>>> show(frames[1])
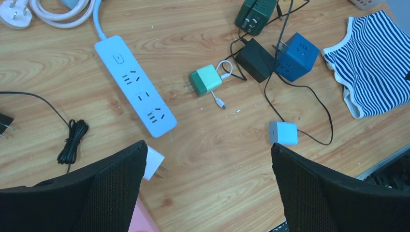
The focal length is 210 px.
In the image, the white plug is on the left.
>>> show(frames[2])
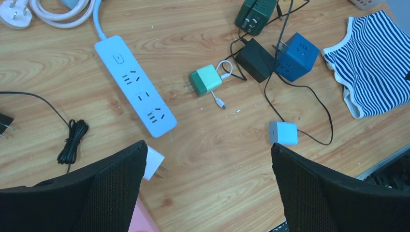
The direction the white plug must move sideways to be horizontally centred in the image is right.
